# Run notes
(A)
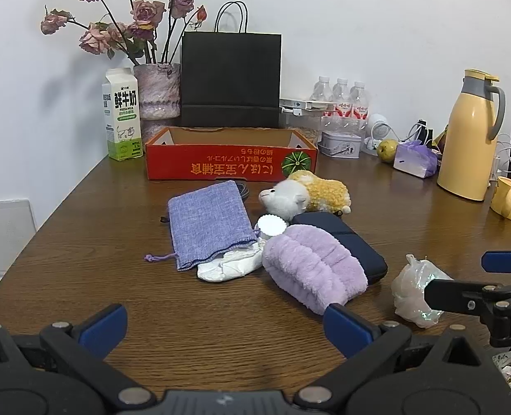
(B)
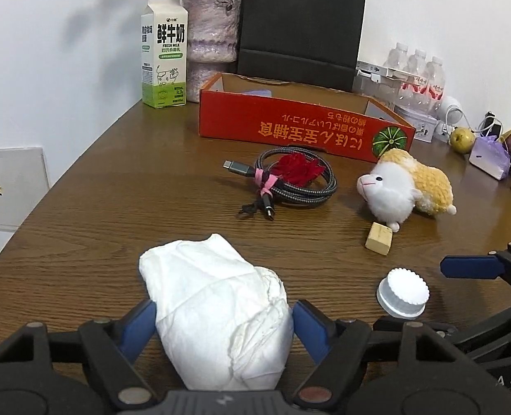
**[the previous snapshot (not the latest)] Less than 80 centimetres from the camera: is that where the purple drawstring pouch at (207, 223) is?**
Yes

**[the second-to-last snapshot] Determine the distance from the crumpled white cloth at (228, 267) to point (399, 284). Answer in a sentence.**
The 3D distance between the crumpled white cloth at (228, 267) and point (399, 284) comes to 16 centimetres.

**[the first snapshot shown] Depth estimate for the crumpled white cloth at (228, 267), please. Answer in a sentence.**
The depth at the crumpled white cloth at (228, 267) is 30 centimetres.

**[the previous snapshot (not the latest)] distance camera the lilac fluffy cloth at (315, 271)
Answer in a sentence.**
From the lens, the lilac fluffy cloth at (315, 271) is about 26 centimetres away.

